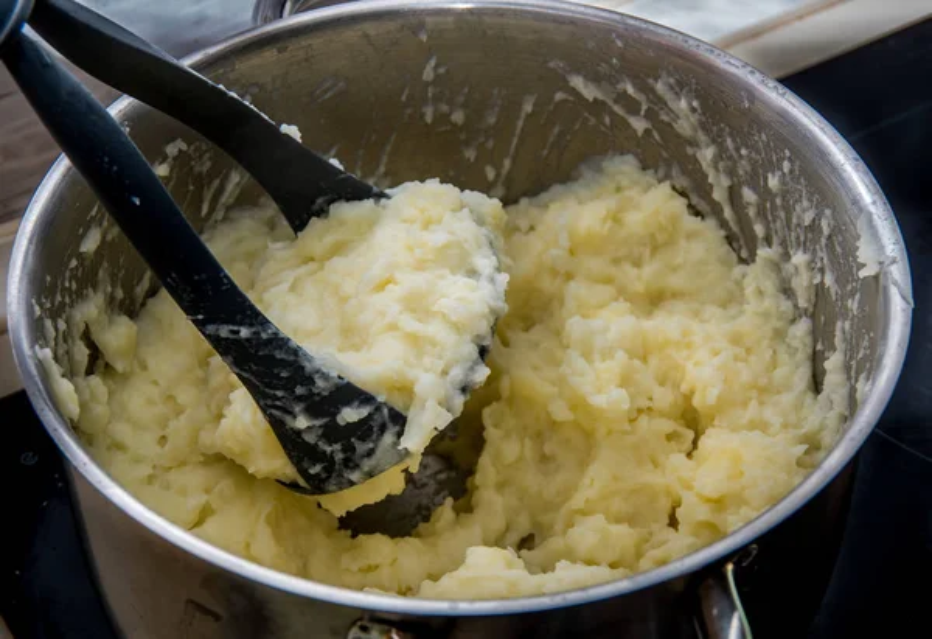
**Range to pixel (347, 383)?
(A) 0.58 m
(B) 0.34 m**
(B) 0.34 m

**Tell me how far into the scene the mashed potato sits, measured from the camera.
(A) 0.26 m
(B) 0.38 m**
(B) 0.38 m

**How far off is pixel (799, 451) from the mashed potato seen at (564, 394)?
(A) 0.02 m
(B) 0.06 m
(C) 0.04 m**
(B) 0.06 m

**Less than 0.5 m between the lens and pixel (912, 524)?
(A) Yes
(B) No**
(A) Yes

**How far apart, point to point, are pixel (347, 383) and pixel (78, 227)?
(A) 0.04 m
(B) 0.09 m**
(B) 0.09 m

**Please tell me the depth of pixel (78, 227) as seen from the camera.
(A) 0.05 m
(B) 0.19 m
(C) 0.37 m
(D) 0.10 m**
(C) 0.37 m

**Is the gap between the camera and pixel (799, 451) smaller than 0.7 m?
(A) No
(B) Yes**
(B) Yes

